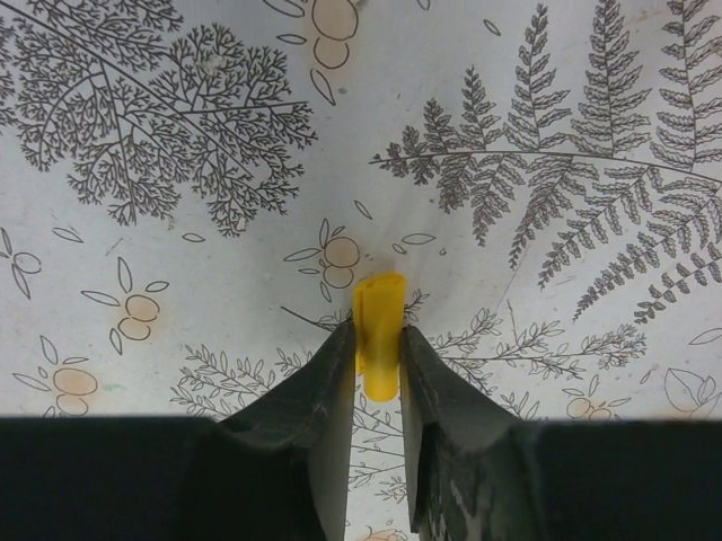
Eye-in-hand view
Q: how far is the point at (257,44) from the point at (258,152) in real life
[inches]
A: Approximately 1.0 inches.
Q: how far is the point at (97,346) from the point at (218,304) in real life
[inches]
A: Approximately 1.6 inches.
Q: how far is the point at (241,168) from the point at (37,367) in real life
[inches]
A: Approximately 3.6 inches.
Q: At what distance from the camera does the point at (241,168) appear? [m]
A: It's 0.128 meters away.
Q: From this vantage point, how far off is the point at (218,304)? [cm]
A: About 14.6 centimeters.
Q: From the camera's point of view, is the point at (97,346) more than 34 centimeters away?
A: no
